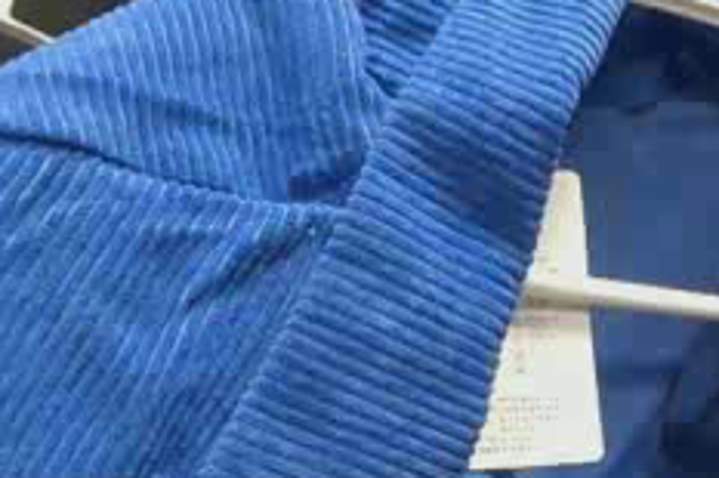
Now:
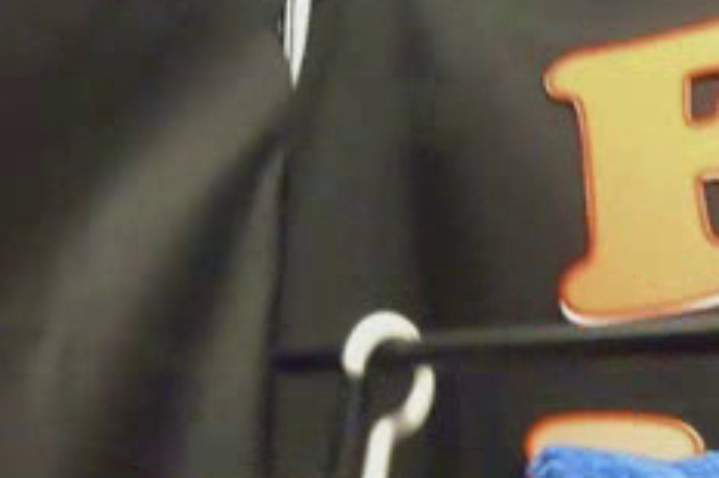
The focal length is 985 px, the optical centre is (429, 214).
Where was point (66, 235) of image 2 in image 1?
out of view
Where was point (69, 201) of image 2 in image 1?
out of view
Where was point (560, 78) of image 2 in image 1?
out of view
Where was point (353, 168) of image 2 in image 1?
out of view
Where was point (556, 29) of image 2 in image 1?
out of view
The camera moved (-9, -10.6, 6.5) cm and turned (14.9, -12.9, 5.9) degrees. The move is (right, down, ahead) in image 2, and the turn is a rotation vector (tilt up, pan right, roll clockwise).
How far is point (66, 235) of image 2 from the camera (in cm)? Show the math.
Same point in image 1: out of view, so can't triangulate
Estimated depth ~ 75.7 cm
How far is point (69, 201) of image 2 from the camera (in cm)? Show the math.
Same point in image 1: out of view, so can't triangulate
Estimated depth ~ 76.7 cm
